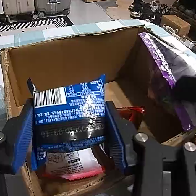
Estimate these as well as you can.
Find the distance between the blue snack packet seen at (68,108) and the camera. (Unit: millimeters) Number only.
92

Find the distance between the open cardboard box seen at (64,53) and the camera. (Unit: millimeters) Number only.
253

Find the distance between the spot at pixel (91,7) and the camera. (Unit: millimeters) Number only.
2272

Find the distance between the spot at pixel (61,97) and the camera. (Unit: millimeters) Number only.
95

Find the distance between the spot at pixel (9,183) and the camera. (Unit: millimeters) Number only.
215

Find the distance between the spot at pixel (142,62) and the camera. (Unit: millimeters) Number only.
326

